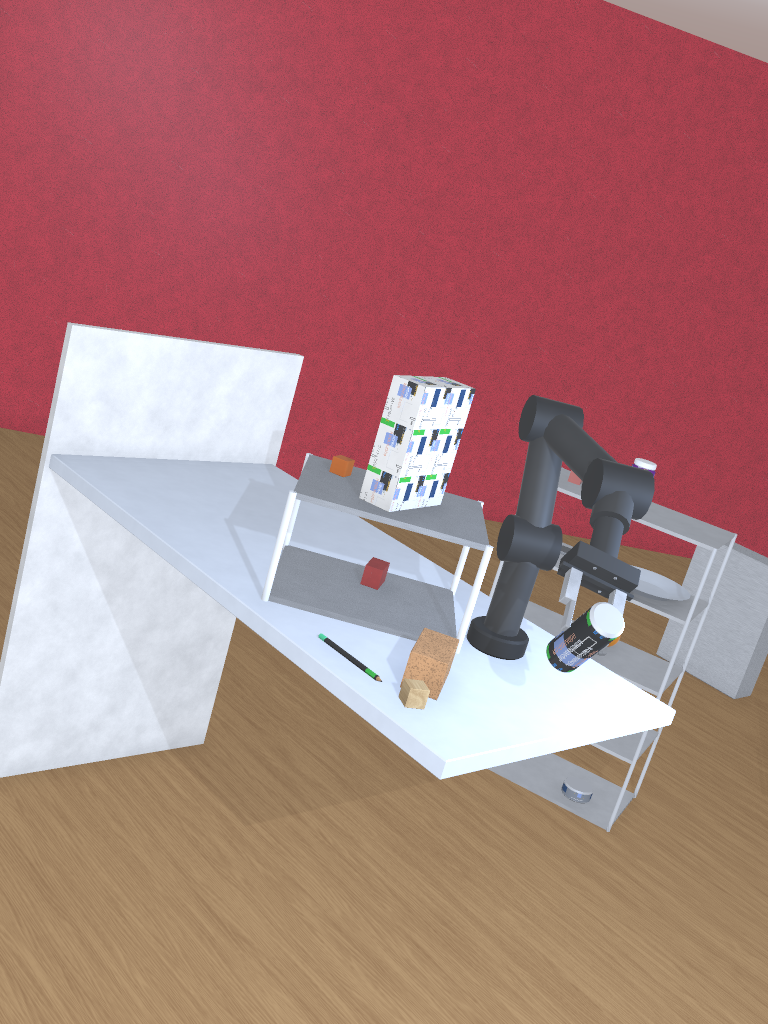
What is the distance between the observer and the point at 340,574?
199.7 cm

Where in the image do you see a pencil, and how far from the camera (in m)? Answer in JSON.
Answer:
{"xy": [349, 657], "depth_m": 1.671}

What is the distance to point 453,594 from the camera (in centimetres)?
208.2

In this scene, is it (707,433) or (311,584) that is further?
(707,433)

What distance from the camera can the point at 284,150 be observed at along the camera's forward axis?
4.858 m

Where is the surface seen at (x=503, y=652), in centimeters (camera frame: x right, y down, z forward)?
(19.9, 23.4, 184.4)

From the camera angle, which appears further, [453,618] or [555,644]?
[453,618]

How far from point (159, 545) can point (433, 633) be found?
1.784 feet

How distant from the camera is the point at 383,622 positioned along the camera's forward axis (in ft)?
6.014

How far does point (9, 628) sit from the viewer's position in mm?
2340

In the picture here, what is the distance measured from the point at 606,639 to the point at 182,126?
3.880 m

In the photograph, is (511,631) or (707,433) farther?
(707,433)

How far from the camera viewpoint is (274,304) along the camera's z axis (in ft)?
16.658

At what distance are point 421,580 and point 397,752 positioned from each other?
43.43 inches

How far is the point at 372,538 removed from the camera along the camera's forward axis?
2.290 meters

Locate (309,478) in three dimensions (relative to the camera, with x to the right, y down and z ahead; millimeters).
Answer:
(-125, -56, 1863)

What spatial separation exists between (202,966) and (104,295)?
11.272 feet

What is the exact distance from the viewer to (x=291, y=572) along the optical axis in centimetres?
193.7

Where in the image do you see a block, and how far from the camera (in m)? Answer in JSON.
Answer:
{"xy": [342, 466], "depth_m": 1.929}
